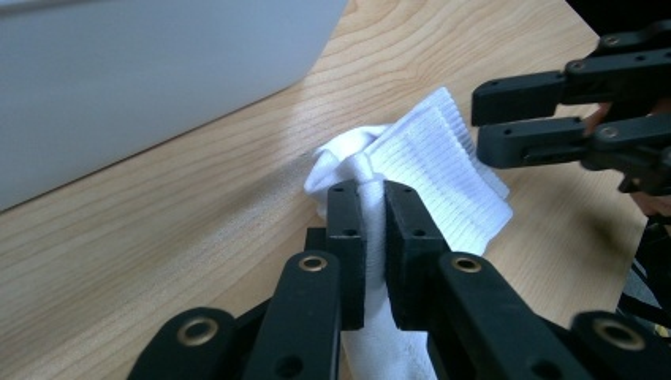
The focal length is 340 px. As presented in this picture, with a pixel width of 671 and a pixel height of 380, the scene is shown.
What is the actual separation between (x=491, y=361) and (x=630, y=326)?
0.027m

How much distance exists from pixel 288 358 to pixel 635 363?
5.0 centimetres

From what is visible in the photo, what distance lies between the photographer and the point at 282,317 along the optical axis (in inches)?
2.24

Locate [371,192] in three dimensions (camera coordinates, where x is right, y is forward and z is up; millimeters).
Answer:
(11, 108, -1)

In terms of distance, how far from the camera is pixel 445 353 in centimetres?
7.1

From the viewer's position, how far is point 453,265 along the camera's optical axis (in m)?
0.071

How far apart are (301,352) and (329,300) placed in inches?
0.48

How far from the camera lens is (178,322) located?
0.058 m

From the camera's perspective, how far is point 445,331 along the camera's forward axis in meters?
0.073

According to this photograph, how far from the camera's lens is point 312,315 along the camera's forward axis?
0.188 ft

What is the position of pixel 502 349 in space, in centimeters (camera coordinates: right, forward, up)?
(2.4, 5.0, -2.3)

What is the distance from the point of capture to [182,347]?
0.172 ft

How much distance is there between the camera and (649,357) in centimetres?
5.0
